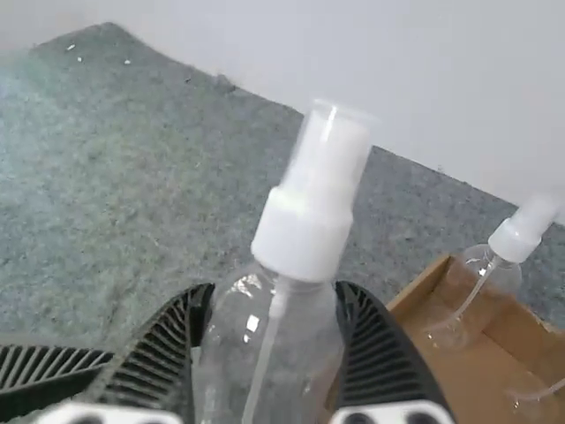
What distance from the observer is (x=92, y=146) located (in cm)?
50.2

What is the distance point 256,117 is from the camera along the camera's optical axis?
1.897 ft

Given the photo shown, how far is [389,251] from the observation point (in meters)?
0.48

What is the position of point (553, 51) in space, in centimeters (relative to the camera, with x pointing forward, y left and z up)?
(44.8, -30.8, 17.7)

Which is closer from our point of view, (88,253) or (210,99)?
(88,253)

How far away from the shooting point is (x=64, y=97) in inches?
22.25

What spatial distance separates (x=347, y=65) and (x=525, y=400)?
44.9 cm

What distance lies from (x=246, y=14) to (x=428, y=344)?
515 mm

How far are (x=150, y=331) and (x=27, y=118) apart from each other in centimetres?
54.7

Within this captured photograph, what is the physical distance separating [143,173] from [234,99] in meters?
0.20

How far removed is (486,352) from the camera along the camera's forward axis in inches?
15.34

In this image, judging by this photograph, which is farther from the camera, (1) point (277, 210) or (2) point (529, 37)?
(2) point (529, 37)

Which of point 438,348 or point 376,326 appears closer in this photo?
point 376,326

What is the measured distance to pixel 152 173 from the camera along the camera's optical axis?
1.575 ft

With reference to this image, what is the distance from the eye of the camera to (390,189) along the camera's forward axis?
547mm

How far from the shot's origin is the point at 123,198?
448 millimetres

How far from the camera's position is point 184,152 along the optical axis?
513 millimetres

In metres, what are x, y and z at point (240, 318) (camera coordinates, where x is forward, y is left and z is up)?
(0.121, 0.012, -0.033)

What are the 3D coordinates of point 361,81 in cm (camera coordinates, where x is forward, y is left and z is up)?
(57.4, -11.8, 18.3)

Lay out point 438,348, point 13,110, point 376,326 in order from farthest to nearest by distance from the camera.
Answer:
1. point 13,110
2. point 438,348
3. point 376,326

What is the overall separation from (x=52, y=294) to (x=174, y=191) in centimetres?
16.6

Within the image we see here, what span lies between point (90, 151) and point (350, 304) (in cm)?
46.7

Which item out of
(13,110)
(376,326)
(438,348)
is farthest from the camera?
(13,110)
